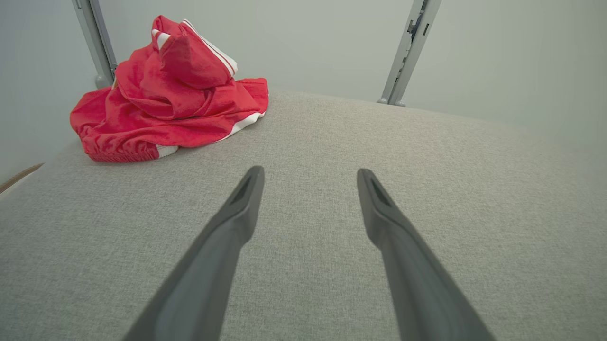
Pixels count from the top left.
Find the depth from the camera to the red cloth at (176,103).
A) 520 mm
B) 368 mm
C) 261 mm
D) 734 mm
C

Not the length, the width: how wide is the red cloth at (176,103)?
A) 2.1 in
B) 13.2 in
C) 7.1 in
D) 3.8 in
C

